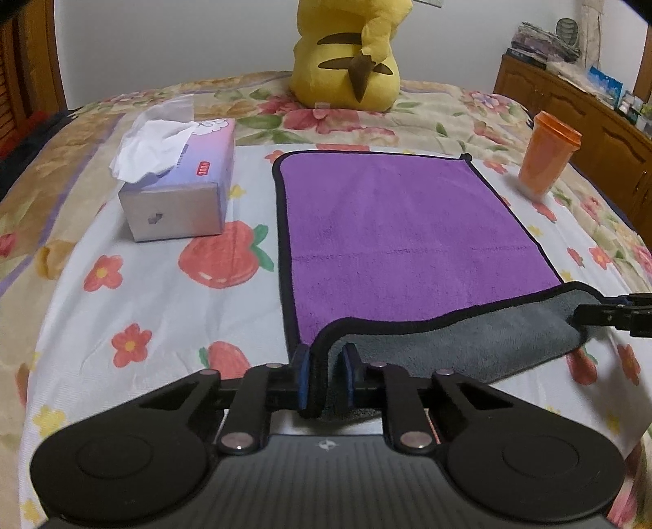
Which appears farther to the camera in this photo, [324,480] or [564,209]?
[564,209]

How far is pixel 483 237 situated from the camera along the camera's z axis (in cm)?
29.3

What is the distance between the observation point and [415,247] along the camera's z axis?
26.7cm

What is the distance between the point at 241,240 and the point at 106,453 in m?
0.224

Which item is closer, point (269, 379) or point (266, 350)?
point (269, 379)

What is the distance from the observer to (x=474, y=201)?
340mm

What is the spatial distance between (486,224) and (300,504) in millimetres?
341

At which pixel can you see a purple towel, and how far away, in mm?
(399, 228), 283 mm

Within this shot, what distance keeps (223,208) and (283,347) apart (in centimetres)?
13.9

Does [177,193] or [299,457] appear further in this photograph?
[177,193]

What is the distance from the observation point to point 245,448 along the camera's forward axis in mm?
57

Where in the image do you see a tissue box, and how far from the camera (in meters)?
[179,195], 0.216 meters

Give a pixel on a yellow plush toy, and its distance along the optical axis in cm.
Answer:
[346,57], 46.4 cm

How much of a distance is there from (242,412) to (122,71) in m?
1.789

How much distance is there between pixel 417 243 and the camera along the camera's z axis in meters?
0.271

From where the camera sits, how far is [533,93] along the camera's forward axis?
115.8 cm

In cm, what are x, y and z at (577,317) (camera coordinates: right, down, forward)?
(23.2, 3.4, 21.2)

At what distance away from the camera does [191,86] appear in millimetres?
631

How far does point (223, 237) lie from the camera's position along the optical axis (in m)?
0.253

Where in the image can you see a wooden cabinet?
(591, 122)

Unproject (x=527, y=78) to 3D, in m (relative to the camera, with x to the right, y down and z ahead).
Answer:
(1.135, -1.169, 1.157)
